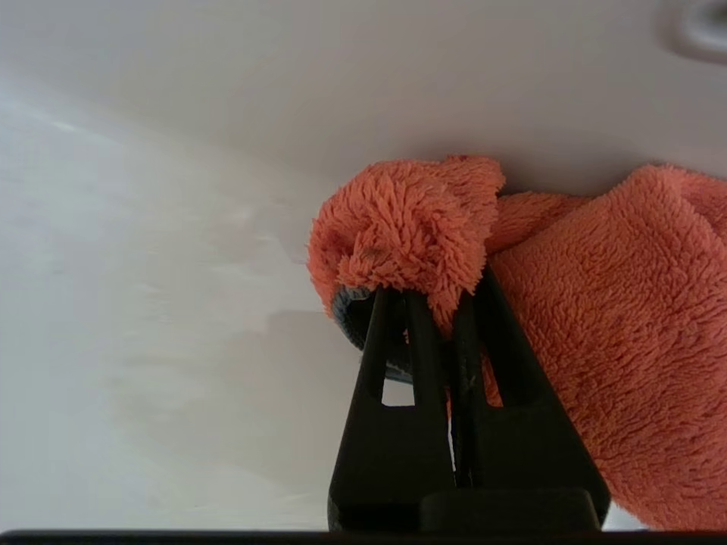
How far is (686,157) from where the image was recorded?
5.83 inches

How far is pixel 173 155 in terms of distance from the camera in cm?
17.4

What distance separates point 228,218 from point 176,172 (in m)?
0.02

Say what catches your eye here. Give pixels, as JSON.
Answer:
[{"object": "towel", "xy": [647, 333]}]

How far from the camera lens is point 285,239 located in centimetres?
17.6

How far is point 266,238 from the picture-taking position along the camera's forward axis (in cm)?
17.6

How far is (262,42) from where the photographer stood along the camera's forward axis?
14.8 centimetres

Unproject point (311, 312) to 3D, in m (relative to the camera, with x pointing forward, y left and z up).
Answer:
(0.177, 0.018, -0.014)

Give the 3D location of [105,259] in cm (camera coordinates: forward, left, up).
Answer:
(17.8, 9.1, 0.5)

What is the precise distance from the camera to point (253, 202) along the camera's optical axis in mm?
176

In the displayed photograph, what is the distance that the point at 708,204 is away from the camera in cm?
14.0

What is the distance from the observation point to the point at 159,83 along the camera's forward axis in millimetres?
163
